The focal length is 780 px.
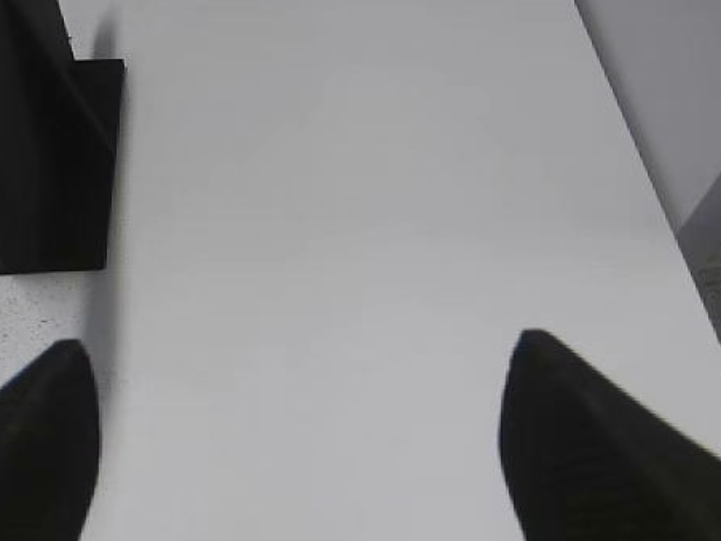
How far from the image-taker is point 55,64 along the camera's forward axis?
1.247 ft

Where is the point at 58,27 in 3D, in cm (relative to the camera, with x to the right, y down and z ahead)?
(-17.2, -13.8, 43.4)

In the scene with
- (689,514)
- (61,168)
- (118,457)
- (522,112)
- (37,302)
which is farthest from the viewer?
(522,112)

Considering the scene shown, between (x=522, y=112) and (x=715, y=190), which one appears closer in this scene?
(x=715, y=190)

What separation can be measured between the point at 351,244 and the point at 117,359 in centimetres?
13.3

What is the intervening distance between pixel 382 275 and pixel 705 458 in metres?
0.322

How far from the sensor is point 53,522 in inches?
3.92

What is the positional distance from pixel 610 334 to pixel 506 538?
11.7cm

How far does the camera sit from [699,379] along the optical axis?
389mm

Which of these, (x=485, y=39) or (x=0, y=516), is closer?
(x=0, y=516)

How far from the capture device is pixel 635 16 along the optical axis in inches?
18.39

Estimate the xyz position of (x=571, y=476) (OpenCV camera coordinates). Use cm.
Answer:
(2.6, 2.5, 9.9)

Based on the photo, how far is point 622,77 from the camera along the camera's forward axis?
0.490 metres

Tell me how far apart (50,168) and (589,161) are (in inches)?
11.83

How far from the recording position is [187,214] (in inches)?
16.61

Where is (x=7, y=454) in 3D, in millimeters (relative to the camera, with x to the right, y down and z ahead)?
(-39, 20, 85)

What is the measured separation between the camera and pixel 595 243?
428 mm

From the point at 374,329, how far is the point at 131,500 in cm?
13.7

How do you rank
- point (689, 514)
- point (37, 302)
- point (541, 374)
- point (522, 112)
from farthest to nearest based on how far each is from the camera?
1. point (522, 112)
2. point (37, 302)
3. point (541, 374)
4. point (689, 514)

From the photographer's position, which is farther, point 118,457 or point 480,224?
point 480,224

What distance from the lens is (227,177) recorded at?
43.8cm

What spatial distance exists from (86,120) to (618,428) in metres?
0.379

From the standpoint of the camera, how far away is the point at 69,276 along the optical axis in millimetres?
395
